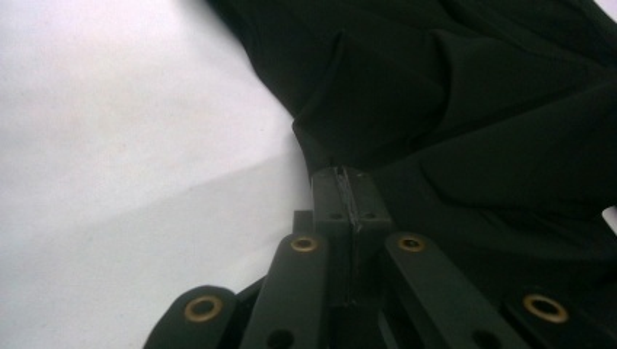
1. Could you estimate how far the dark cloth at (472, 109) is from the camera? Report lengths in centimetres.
Maybe 16.9cm.
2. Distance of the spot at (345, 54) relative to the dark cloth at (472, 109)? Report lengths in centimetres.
That's roughly 7.5cm.
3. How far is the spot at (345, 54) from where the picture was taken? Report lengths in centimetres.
15.3cm or so.
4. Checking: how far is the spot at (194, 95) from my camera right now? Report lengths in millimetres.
136mm, roughly.
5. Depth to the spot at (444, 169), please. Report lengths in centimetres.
It's 15.1cm away.
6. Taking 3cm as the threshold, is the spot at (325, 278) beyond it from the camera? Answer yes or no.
Yes.
